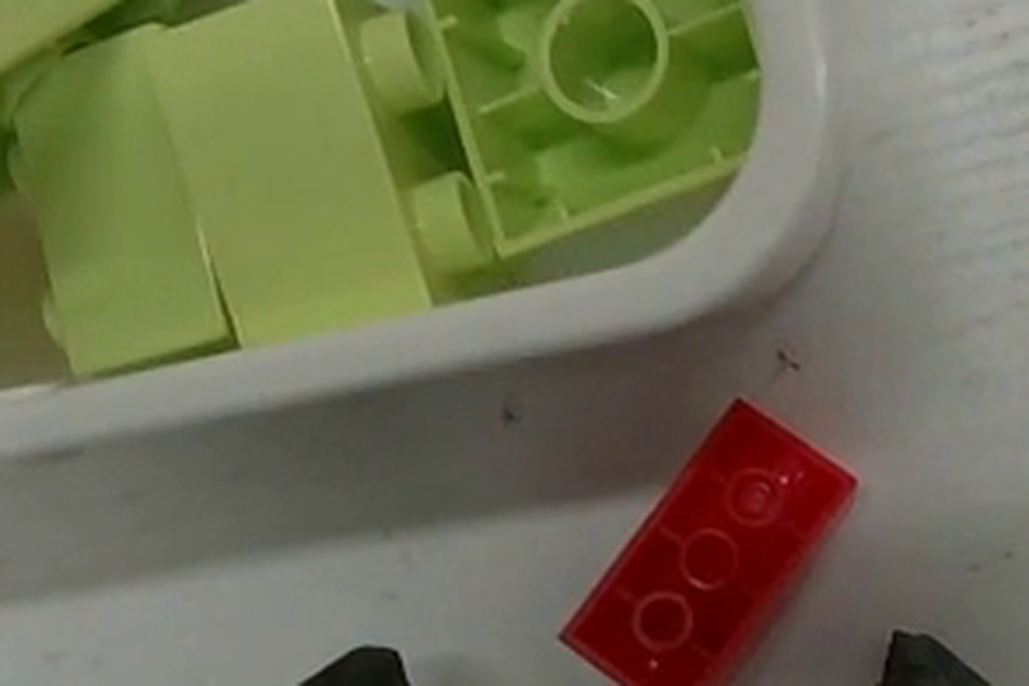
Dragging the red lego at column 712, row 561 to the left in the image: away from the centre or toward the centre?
Toward the centre.
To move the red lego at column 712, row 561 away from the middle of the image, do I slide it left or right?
Right.
